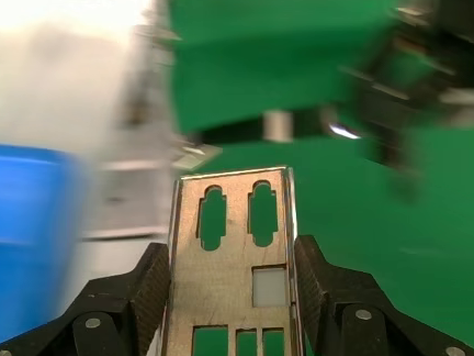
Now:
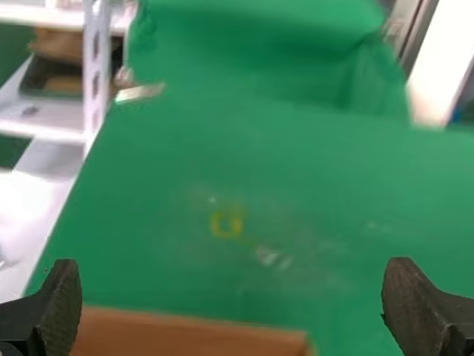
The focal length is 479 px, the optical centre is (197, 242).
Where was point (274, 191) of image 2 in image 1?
[325, 236]
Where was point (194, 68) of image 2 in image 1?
[228, 91]
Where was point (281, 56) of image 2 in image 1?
[305, 63]
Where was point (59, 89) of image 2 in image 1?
hidden
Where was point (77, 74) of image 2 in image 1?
hidden
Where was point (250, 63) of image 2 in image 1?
[278, 75]
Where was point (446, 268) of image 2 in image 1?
out of view
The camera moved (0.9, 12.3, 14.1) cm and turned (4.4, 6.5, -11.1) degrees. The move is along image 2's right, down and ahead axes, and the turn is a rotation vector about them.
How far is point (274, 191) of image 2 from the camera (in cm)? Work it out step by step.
Match in image 1: (325, 236)
Lens distortion: small
Without the rotation = (325, 236) rotated by (-4.4, -6.5, 11.1) degrees = (264, 291)
Disparity in y = 291 − 191 = 100 px
Pixels from centre = 291 − 242 = 49 px
Depth = (focal length × move down − pixels from centre × move ahead) / disparity = (479 × 12.3 − 49 × 14.1) / 100 = (5891.7 − 690.9) / 100 = 5200.8 / 100 = 52.0 cm
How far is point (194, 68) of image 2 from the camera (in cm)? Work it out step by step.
Match in image 1: (228, 91)
Lens distortion: small
Without the rotation = (228, 91) rotated by (-4.4, -6.5, 11.1) degrees = (198, 134)
Disparity in y = 134 − 68 = 66 px
Pixels from centre = 134 − 242 = -108 px
Depth = (focal length × move down − pixels from centre × move ahead) / disparity = (479 × 12.3 − (-108) × 14.1) / 66 = (5891.7 − (-1522.8)) / 66 = 7414.5 / 66 = 112.3 cm
